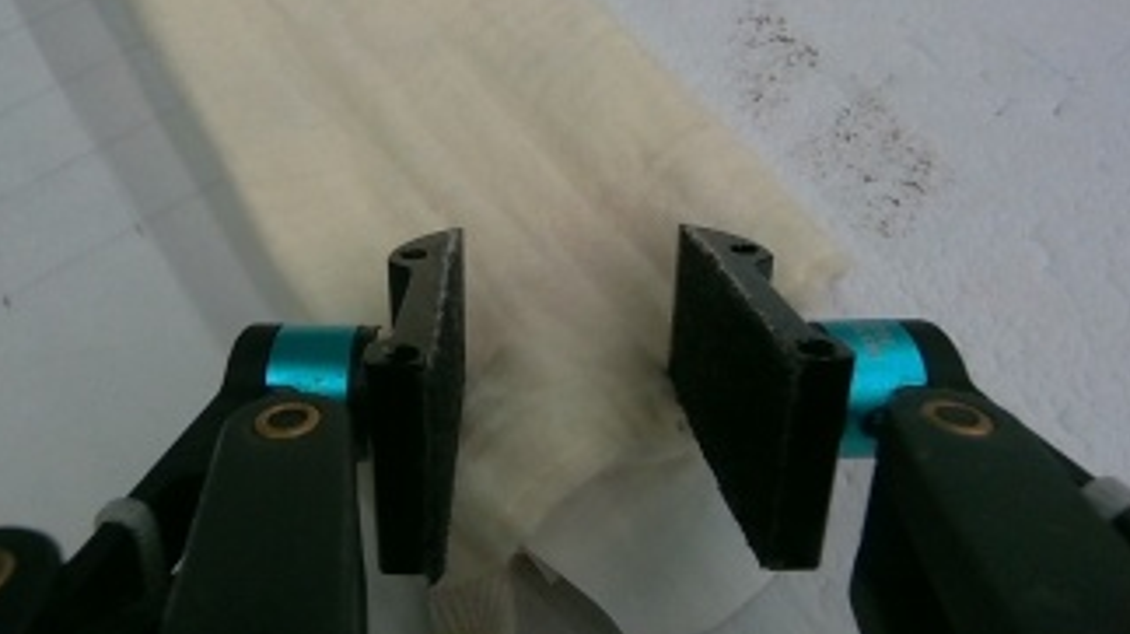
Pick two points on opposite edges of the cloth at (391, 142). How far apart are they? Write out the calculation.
Real span ≈ 7.5 cm
Edges: (249, 224), (611, 18)
Apparent span = √((611 - 249)² + (224 - 18)²) = 417 px
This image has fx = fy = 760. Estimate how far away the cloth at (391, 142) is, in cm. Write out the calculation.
Depth = focal length · real span / apparent span = 760 · 7.5 / 417 = 13.7 cm
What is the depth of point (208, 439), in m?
0.071
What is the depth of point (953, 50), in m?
0.144
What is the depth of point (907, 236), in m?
0.125
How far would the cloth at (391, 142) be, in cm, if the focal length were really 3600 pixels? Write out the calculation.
Depth = focal length · real span / apparent span = 3600 · 7.5 / 417 = 64.7 cm
